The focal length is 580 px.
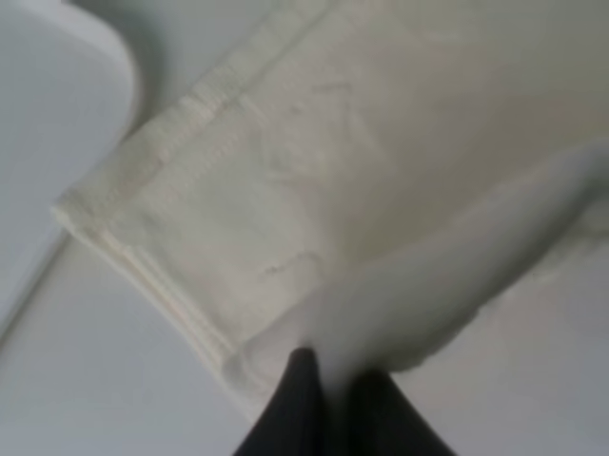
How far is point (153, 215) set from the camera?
8.51 inches

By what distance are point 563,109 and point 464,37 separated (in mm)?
44

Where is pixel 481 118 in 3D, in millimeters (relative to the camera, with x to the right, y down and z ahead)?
(64, -38, 207)

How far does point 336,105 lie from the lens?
0.709ft

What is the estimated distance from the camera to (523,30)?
0.210m

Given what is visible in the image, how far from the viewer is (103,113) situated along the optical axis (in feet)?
0.746

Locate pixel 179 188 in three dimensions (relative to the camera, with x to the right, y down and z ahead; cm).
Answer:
(-4.7, -1.4, 21.7)

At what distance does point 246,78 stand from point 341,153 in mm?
47

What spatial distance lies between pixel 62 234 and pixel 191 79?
77 millimetres

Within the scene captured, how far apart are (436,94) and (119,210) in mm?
125

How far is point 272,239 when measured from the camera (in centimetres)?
21.1

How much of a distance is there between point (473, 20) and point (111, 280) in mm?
163

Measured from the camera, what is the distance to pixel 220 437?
0.661 feet

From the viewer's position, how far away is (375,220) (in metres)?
0.207

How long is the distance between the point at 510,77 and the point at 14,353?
205mm

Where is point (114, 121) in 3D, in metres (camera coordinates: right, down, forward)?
(-0.073, -0.040, 0.226)

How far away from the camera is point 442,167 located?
0.678ft

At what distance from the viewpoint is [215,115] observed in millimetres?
221
